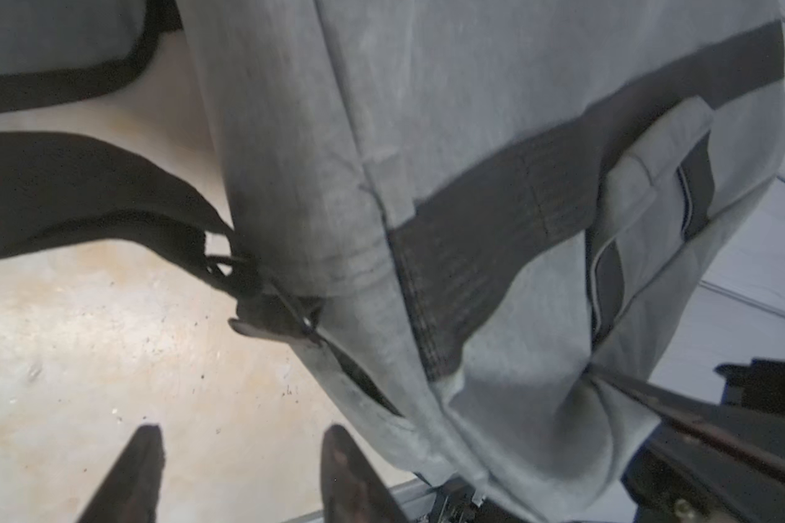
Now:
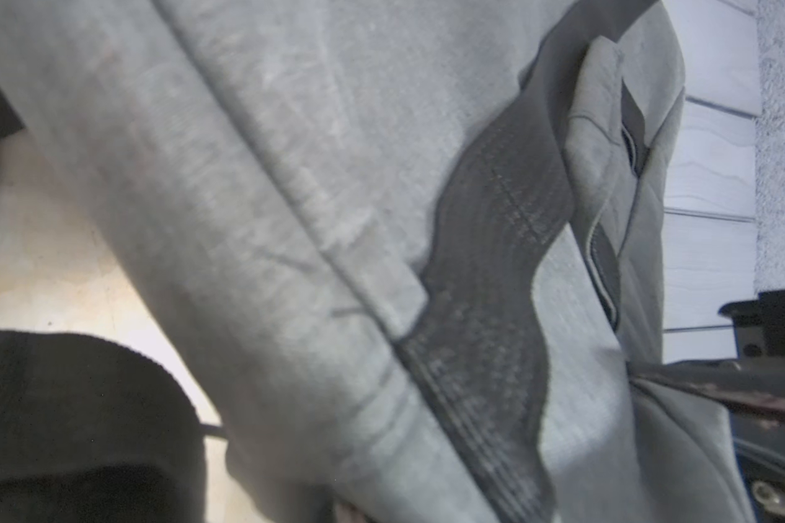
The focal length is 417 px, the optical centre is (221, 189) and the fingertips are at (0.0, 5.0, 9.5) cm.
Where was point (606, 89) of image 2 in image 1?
[674, 142]
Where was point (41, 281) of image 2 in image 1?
[163, 137]
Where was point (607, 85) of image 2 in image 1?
[676, 140]
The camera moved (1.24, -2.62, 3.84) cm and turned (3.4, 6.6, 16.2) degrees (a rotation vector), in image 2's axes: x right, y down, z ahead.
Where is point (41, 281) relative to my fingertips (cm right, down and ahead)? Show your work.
In image 1: (163, 137)
Lens distortion: small, but non-square pixels can throw off triangulation
Estimated depth ≈ 13.9 cm
Right of the camera ≈ -6.0 cm
Down from the camera ≈ 2.9 cm
From the fingertips = (right, down, depth) - fingertips = (-6.0, 2.9, 13.9) - (0.0, 5.0, 9.5) = (-6.0, -2.1, 4.4) cm
Between the fingers? no
